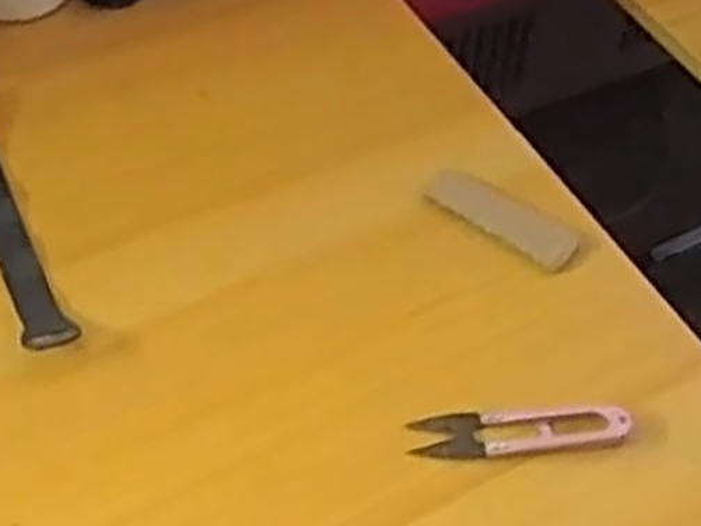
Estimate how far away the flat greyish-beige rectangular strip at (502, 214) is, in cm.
60.7
